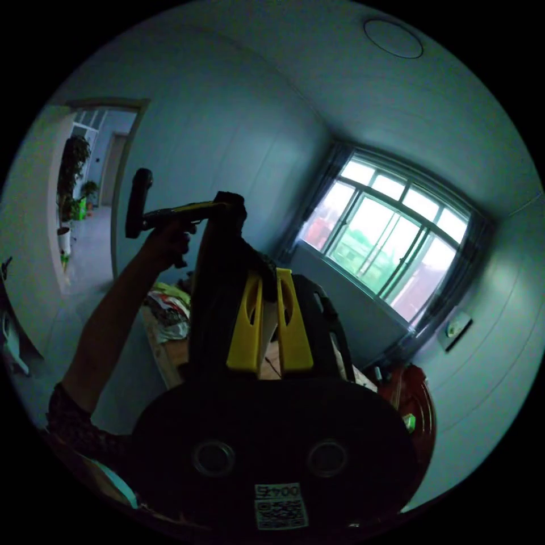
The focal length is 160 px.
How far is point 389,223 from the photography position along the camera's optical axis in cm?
214.3

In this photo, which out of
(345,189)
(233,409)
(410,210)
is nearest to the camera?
(233,409)

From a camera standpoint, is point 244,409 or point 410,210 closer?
point 244,409

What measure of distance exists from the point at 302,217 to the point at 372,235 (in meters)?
1.38

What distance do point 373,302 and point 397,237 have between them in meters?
1.13

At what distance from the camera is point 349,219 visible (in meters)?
2.61

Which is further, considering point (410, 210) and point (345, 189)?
point (345, 189)

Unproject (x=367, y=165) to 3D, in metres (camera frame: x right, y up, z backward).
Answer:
(1.738, 2.128, -2.264)

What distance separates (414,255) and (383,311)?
1.01 meters

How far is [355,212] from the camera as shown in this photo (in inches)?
99.60

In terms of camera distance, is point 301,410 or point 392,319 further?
point 392,319

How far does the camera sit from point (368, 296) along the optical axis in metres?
2.25

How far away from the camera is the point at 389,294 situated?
215.4cm

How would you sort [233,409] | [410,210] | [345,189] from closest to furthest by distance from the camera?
[233,409] < [410,210] < [345,189]

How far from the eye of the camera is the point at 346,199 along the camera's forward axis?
2.60 meters

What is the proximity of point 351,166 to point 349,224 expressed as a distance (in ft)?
4.04

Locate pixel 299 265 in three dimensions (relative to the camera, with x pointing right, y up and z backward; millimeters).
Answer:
(490, 262, -3160)

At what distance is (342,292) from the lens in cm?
254.8

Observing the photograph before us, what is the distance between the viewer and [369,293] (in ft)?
7.47

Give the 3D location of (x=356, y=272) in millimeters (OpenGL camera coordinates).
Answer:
(1421, 109, -2560)

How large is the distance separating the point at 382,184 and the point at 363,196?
425 millimetres

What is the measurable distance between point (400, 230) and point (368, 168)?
1.33 metres

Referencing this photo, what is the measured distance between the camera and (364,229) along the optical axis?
2.45m
